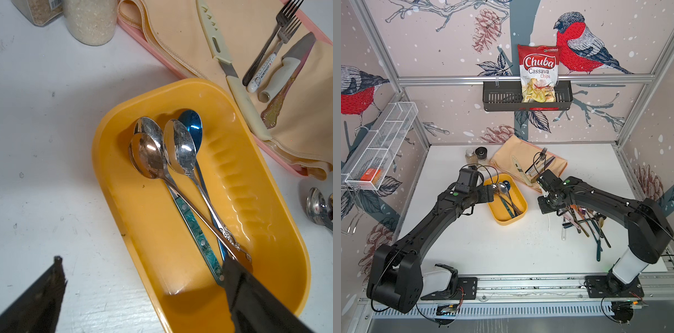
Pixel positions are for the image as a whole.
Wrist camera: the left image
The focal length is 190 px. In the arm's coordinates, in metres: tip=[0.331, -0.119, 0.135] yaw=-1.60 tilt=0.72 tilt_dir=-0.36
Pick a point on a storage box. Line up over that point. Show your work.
Storage box: pixel (138, 230)
Spot straight below the gripper: (123, 243)
Error right in the picture: about 0.028 m
Error up in the picture: about 0.001 m
Picture right, in the arm's axes = (cos(yaw), sin(yaw)) = (cos(-1.60), sin(-1.60)) = (-0.029, -1.000)
Picture up, in the arm's axes = (-sin(yaw), cos(yaw)) = (1.000, -0.029)
Move = error right * picture right + error up * picture up = 0.028 * (-0.029, -1.000) + 0.001 * (1.000, -0.029) = (0.000, -0.028) m
Target = tip + move = (0.331, -0.119) + (0.000, -0.028) = (0.331, -0.147) m
Length of the move = sqrt(0.000^2 + (-0.028)^2) = 0.028 m
Lined up before moving (within 0.02 m)? 0.028 >= 0.02, so no
